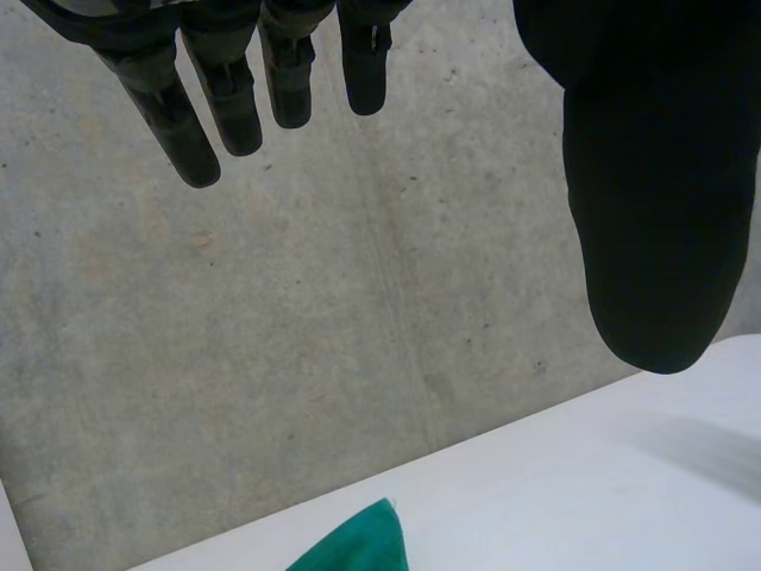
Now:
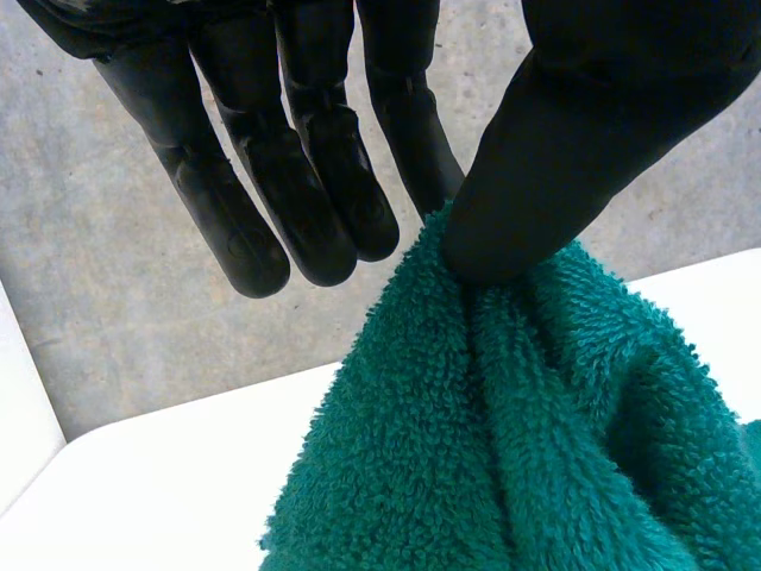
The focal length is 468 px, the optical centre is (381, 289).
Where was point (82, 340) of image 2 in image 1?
[69, 493]
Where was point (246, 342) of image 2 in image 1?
[240, 478]
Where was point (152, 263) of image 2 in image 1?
[144, 406]
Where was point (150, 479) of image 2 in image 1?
out of view
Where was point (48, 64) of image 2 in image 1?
[46, 226]
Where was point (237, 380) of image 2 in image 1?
[231, 519]
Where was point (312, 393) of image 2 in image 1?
[310, 533]
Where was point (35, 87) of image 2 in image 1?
[32, 248]
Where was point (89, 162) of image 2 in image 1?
[82, 312]
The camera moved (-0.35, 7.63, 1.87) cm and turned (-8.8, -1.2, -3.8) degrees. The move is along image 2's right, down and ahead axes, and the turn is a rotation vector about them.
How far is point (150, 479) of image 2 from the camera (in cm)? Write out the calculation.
Same point in image 1: out of view, so can't triangulate
Estimated depth ~ 50.1 cm
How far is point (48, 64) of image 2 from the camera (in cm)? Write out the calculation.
Same point in image 1: (46, 226)
Lens distortion: small
With the camera's turn undone = (46, 226) rotated by (8.8, 1.2, 3.8) degrees = (56, 130)
Disparity in y = 130 - 64 = 66 px
Pixels from centre = 130 - 289 = -159 px
Depth = (focal length * move down - pixels from centre * move ahead) / disparity = (468 * 7.63 - (-159) * 1.87) / 66 = (3570.84 - (-297.33)) / 66 = 3868.17 / 66 = 58.6 cm
